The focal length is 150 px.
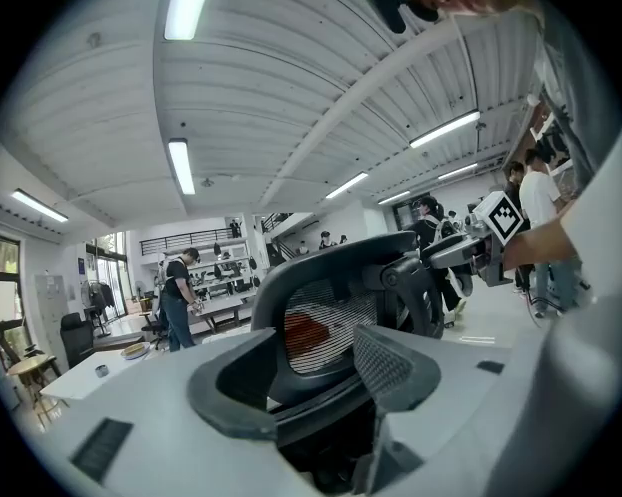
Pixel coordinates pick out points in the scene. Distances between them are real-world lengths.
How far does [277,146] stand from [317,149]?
2.288 ft

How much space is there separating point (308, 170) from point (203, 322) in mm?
4230

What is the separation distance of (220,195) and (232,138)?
5.695 feet

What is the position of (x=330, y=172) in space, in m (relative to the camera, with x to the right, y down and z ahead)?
(0.444, -1.741, 3.223)

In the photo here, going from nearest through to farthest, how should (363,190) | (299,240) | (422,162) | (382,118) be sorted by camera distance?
1. (382,118)
2. (422,162)
3. (363,190)
4. (299,240)

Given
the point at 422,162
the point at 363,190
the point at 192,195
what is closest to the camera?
the point at 192,195

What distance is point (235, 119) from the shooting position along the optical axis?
1364mm

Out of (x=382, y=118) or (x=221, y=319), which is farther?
(x=221, y=319)

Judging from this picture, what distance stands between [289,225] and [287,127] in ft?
12.13

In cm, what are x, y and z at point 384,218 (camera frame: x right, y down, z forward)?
(252.1, -103.6, 483.1)

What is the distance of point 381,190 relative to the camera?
467.0 centimetres

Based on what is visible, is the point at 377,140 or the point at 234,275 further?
the point at 234,275

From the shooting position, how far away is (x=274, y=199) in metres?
4.00

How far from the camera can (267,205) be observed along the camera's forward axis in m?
4.13

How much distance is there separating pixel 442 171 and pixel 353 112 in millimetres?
3711

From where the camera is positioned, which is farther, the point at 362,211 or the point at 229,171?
the point at 362,211

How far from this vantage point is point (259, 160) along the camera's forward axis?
228.9 centimetres

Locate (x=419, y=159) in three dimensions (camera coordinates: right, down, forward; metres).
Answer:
(2.671, -2.208, 2.933)

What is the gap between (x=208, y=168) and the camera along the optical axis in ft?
6.75

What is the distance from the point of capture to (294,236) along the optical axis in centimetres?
608.2

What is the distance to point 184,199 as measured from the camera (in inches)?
103.92

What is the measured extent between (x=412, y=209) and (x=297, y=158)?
418.2 cm

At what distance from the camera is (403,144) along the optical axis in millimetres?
2386
